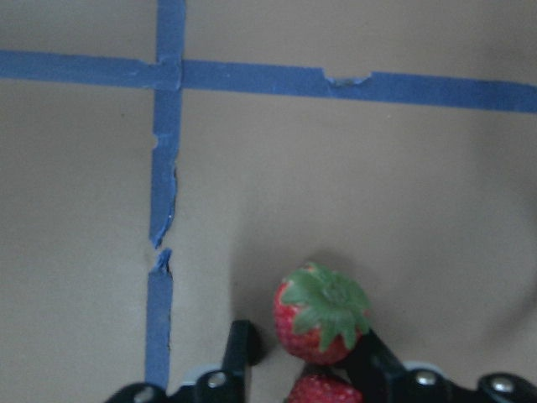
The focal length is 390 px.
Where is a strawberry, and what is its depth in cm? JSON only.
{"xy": [321, 306], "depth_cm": 12.0}
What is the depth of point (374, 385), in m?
0.118
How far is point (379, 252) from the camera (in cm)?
14.2
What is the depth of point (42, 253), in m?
0.149
